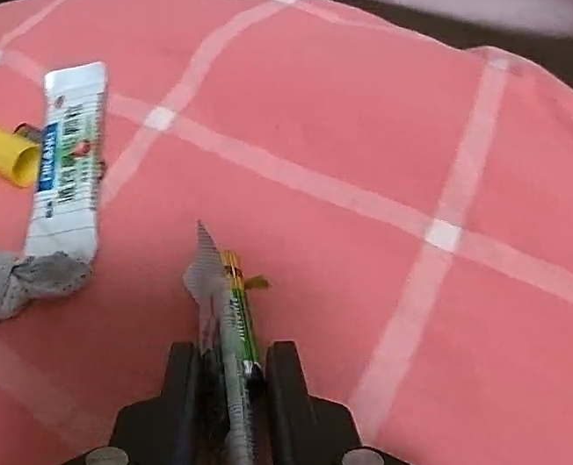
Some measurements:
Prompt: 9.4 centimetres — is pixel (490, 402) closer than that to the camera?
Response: No.

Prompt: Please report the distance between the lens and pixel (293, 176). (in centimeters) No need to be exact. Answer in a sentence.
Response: It's 17 centimetres away.

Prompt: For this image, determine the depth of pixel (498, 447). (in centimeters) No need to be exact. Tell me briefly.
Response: Somewhere near 11 centimetres.

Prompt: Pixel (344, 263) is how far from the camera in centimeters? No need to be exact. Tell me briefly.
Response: 15 centimetres or so.

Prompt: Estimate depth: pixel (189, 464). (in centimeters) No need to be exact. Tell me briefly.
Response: 8 centimetres from the camera.

